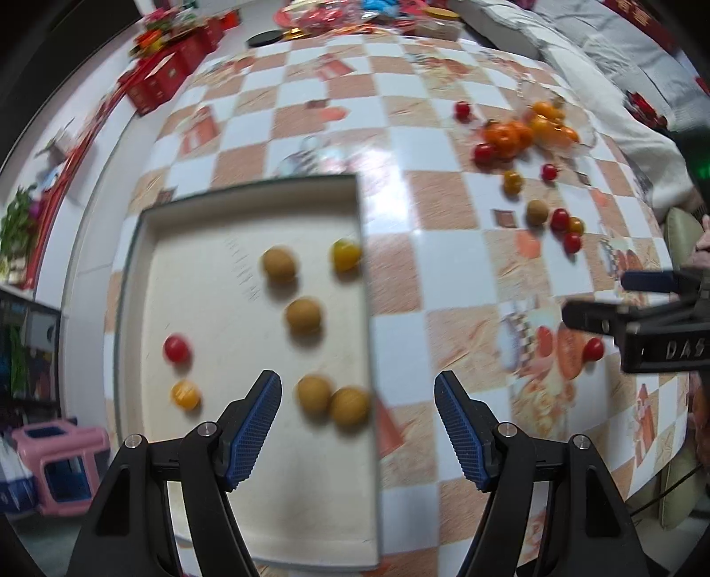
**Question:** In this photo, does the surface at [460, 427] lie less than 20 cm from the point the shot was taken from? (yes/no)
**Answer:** Yes

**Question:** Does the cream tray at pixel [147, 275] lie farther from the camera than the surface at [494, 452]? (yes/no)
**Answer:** Yes

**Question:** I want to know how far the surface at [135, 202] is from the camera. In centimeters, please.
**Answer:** 22.9

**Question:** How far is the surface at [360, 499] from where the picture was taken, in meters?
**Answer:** 0.165

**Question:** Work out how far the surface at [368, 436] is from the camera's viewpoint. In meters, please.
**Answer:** 0.177

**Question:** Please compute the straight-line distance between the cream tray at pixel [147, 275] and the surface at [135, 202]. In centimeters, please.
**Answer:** 11.4

